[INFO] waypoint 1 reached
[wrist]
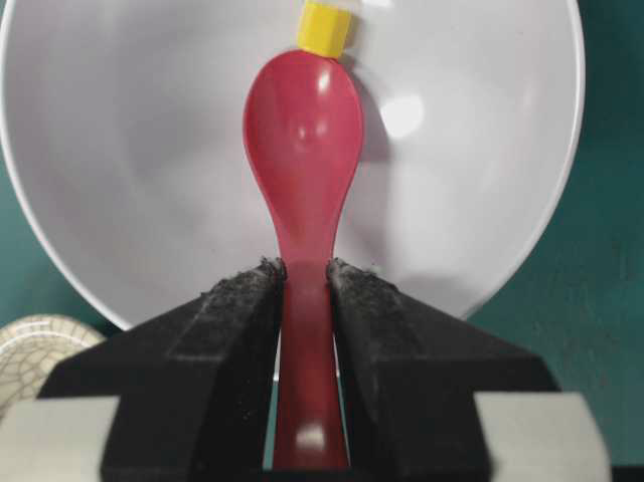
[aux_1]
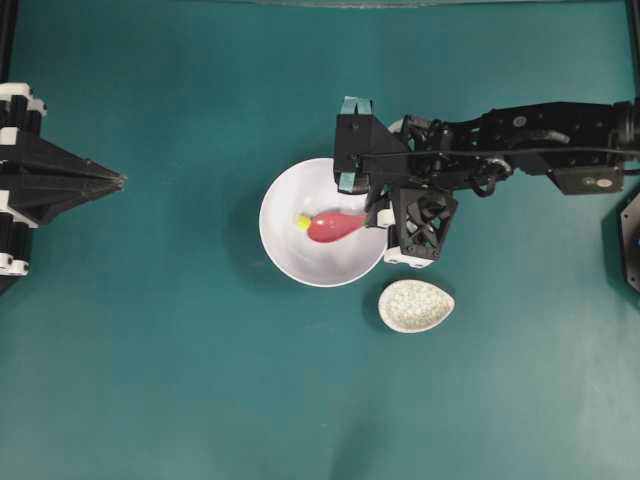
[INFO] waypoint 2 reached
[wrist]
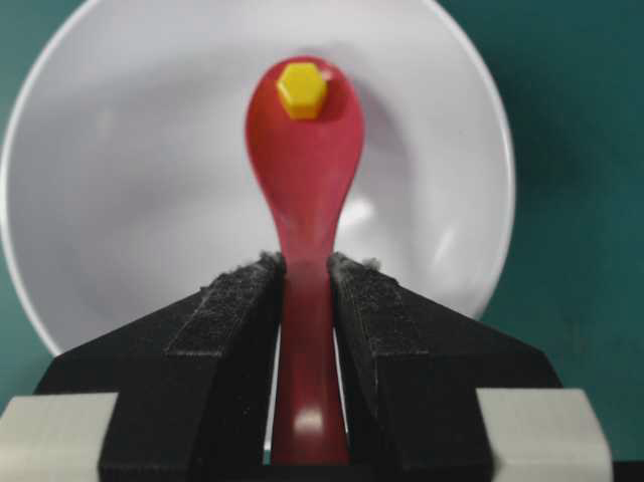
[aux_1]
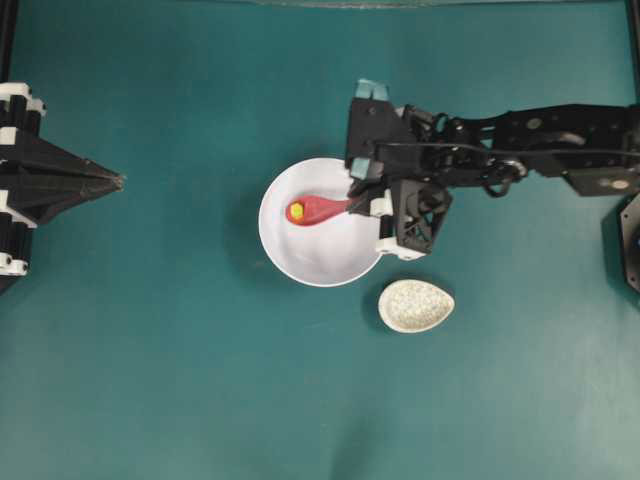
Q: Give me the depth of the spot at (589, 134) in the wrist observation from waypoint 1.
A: 23.1 cm
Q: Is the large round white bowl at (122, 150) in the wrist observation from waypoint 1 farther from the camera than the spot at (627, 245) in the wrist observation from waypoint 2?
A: No
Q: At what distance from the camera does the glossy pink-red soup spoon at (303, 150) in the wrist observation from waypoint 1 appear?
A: 19.4 cm
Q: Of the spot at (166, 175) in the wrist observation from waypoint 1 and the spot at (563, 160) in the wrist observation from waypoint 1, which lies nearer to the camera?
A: The spot at (563, 160) in the wrist observation from waypoint 1
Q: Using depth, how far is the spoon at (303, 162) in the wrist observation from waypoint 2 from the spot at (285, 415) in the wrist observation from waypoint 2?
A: 8.0 cm
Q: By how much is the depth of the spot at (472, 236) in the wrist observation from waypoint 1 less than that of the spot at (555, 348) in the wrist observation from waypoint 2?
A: 6.6 cm
